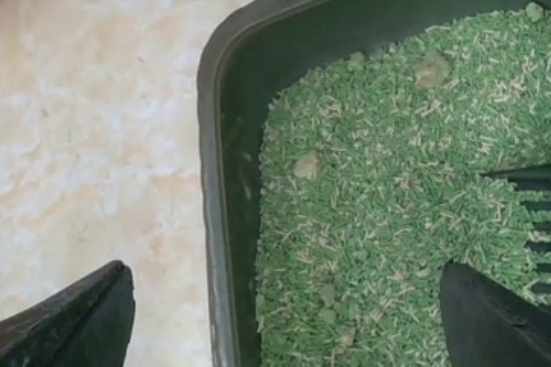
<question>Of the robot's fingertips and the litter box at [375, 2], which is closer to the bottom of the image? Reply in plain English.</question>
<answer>The robot's fingertips are closer to the bottom edge than the litter box at [375, 2].</answer>
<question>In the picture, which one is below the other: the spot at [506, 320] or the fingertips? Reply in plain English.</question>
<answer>The spot at [506, 320] appears below the fingertips in the picture.</answer>
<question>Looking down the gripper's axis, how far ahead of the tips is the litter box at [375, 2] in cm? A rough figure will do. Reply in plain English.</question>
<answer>Ignoring sideways offset, the litter box is ahead of the fingertips along the approach axis by 21 cm.</answer>
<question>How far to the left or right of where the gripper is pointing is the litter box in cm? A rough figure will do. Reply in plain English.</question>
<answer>I need to move sideways to line up with the litter box, and the move is 4 cm to the right.</answer>
